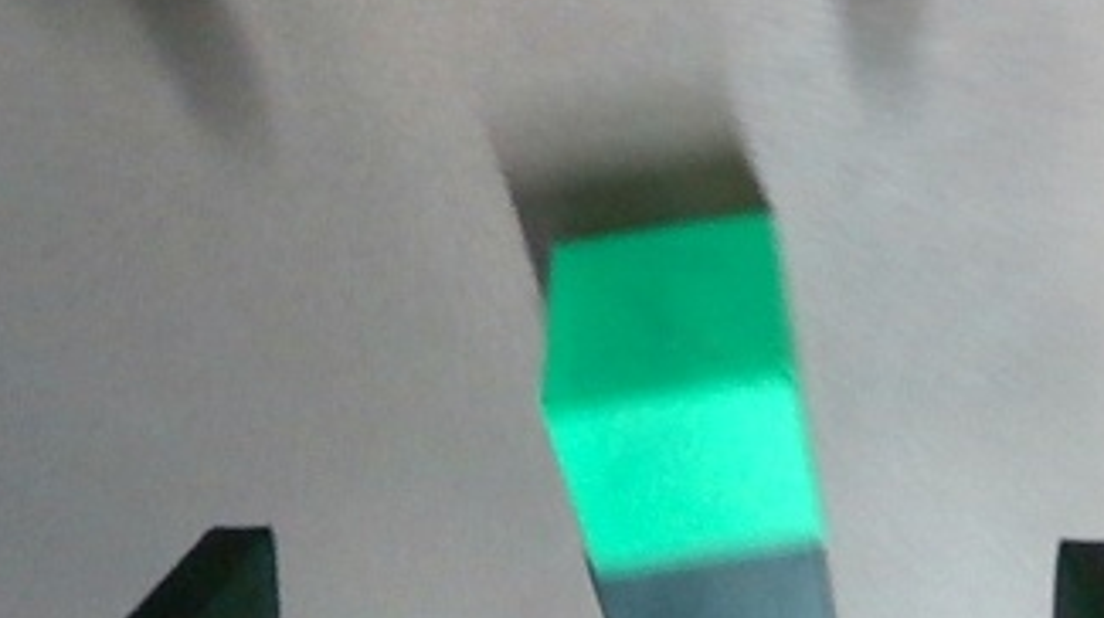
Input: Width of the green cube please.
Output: about 3.0 centimeters
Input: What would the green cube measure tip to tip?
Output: about 4.5 centimeters
